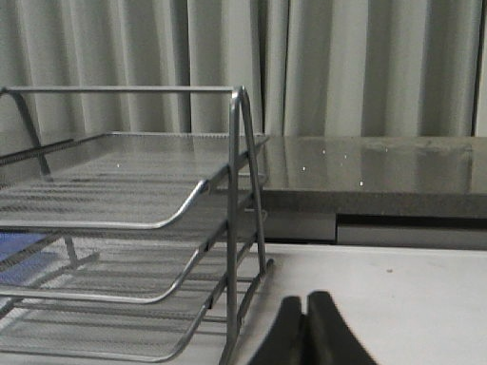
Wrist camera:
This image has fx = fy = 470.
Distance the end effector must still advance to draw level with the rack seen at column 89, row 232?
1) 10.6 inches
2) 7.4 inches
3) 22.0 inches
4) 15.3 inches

1

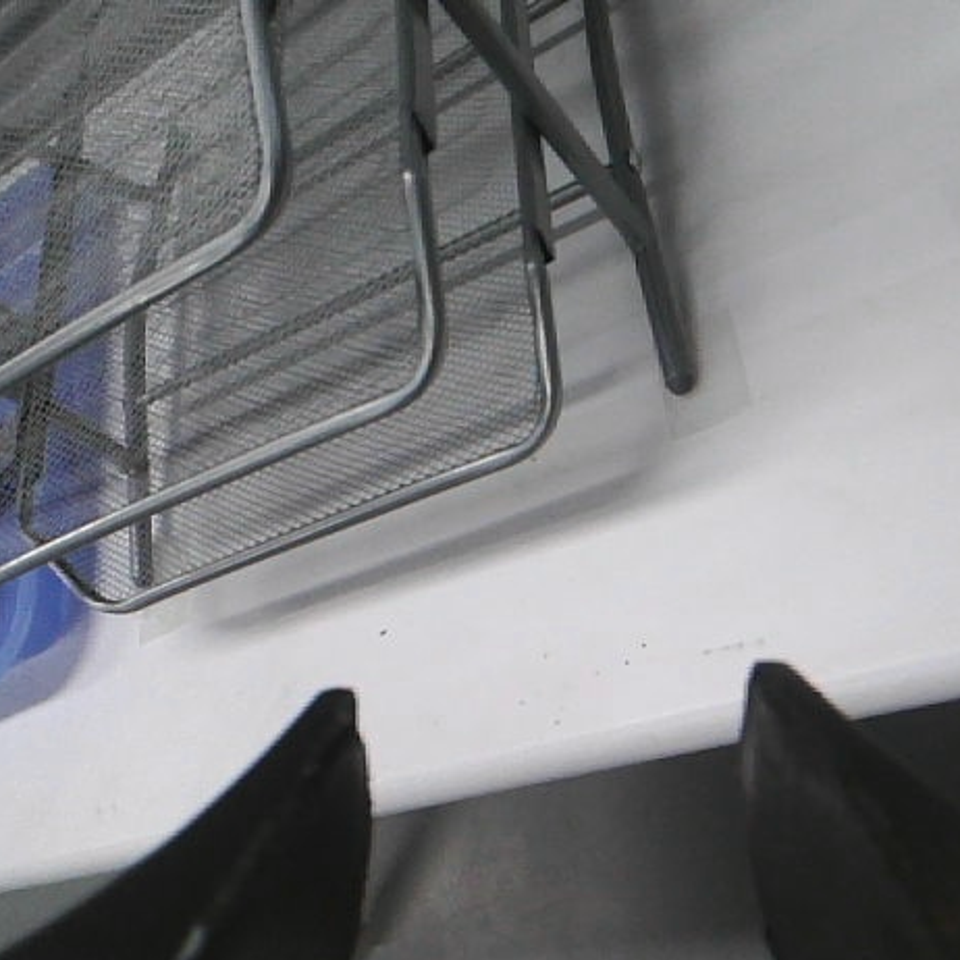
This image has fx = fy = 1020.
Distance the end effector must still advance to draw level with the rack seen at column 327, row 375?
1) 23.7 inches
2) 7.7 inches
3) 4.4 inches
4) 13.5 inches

4

